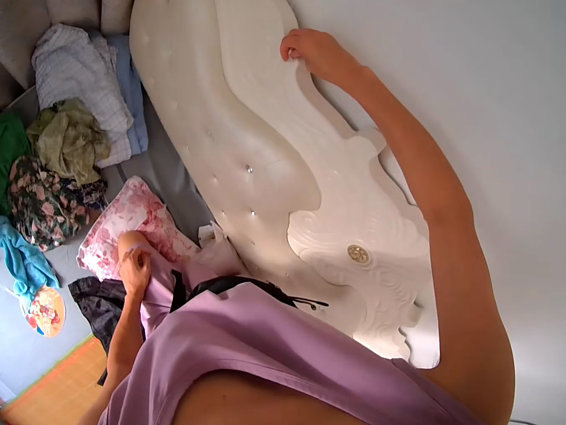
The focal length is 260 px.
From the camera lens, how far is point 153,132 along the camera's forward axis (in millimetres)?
789

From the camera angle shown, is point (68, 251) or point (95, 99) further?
point (68, 251)

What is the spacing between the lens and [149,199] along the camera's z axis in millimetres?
752

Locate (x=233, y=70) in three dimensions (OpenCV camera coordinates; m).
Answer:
(-0.102, -0.295, 0.473)

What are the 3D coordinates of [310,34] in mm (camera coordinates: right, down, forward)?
(42, -256, 309)

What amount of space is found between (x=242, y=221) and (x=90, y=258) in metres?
0.515

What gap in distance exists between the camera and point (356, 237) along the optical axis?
0.539m

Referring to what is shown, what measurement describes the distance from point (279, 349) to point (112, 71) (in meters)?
0.862

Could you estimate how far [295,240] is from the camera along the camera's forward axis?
0.707 m

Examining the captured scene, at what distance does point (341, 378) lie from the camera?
0.645ft

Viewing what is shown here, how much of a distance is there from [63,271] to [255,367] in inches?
33.56

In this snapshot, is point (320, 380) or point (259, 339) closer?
point (320, 380)

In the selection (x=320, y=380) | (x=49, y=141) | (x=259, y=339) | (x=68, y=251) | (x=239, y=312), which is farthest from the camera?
(x=68, y=251)

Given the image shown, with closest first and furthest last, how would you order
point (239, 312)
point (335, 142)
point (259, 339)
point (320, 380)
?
point (320, 380) → point (259, 339) → point (239, 312) → point (335, 142)

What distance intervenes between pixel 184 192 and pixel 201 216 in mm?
104

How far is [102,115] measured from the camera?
585 millimetres

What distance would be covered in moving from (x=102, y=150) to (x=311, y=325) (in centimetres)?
79.1

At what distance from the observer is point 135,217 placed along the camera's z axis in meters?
0.699

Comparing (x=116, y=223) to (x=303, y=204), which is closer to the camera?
(x=303, y=204)

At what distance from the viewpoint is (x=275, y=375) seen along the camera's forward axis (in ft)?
0.687

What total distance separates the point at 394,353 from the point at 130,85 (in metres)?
1.225

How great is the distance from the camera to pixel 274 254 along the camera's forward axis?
774mm

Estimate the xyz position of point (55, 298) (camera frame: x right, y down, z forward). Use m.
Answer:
(-0.818, 0.331, 0.626)
